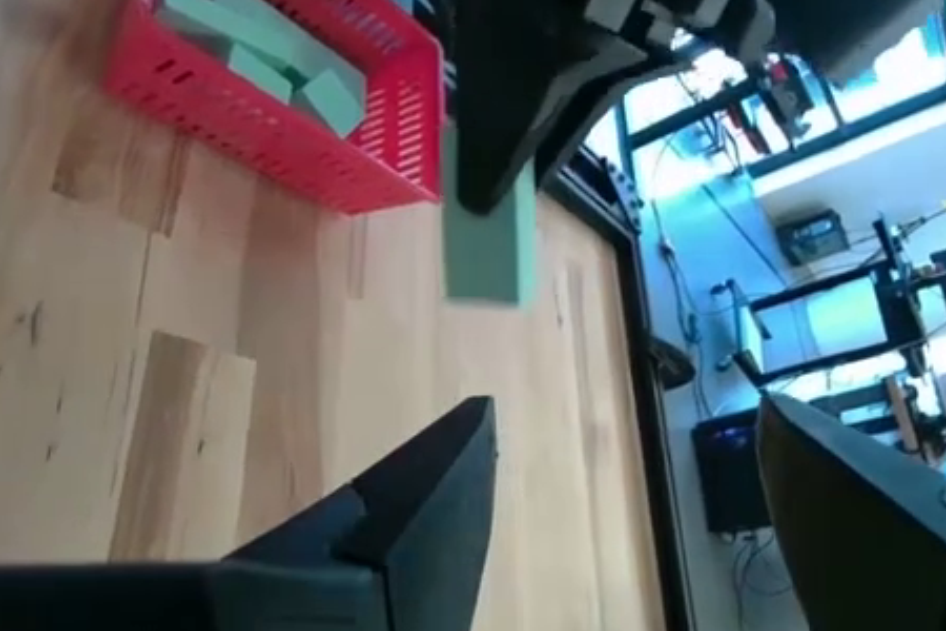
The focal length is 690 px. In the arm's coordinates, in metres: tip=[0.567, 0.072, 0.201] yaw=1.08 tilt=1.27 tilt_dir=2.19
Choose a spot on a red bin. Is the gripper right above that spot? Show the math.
Red bin: pixel (368, 171)
Where the gripper would land: (44, 609)
Error right in the image ≈ 0.033 m
Error up in the image ≈ 0.193 m
Image right, in the arm's axes = (cos(yaw), sin(yaw)) = (cos(1.08), sin(1.08)) = (0.471, 0.882)
Image up, in the arm's axes = (-sin(yaw), cos(yaw)) = (-0.882, 0.471)
Move = error right * image right + error up * image up = 0.033 * (0.471, 0.882) + 0.193 * (-0.882, 0.471) = (-0.155, 0.120) m
Goal = tip + move = (0.567, 0.072) + (-0.155, 0.120) = (0.412, 0.192) m
Length of the move = sqrt((-0.155)^2 + 0.120^2) = 0.196 m
Lined up (within 0.02 m)? 0.196 >= 0.02, so no
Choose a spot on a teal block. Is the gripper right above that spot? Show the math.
Teal block: pixel (331, 97)
Where the gripper would land: (44, 609)
Error right in the image ≈ 0.008 m
Error up in the image ≈ 0.232 m
Image right, in the arm's axes = (cos(yaw), sin(yaw)) = (cos(1.08), sin(1.08)) = (0.471, 0.882)
Image up, in the arm's axes = (-sin(yaw), cos(yaw)) = (-0.882, 0.471)
Move = error right * image right + error up * image up = 0.008 * (0.471, 0.882) + 0.232 * (-0.882, 0.471) = (-0.201, 0.116) m
Goal = tip + move = (0.567, 0.072) + (-0.201, 0.116) = (0.366, 0.188) m
Length of the move = sqrt((-0.201)^2 + 0.116^2) = 0.232 m
Lined up (within 0.02 m)? 0.232 >= 0.02, so no
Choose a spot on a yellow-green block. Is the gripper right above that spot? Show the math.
Yellow-green block: pixel (488, 240)
Where the gripper would land: (44, 609)
Error right in the image ≈ 0.030 m
Error up in the image ≈ 0.100 m
Image right, in the arm's axes = (cos(yaw), sin(yaw)) = (cos(1.08), sin(1.08)) = (0.471, 0.882)
Image up, in the arm's axes = (-sin(yaw), cos(yaw)) = (-0.882, 0.471)
Move = error right * image right + error up * image up = 0.030 * (0.471, 0.882) + 0.100 * (-0.882, 0.471) = (-0.074, 0.074) m
Goal = tip + move = (0.567, 0.072) + (-0.074, 0.074) = (0.493, 0.146) m
Length of the move = sqrt((-0.074)^2 + 0.074^2) = 0.105 m
Lined up (within 0.02 m)? 0.105 >= 0.02, so no
